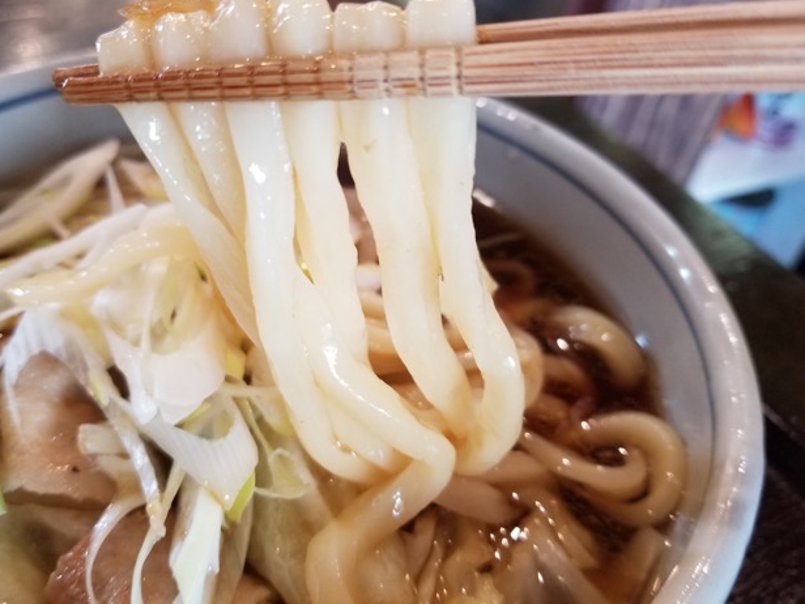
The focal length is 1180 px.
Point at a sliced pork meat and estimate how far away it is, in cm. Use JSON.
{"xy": [49, 437], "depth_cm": 22.4}
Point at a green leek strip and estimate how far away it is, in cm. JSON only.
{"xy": [32, 209], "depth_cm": 27.5}
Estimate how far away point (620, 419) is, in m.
0.243
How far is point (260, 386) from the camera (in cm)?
22.3
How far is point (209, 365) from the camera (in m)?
0.218
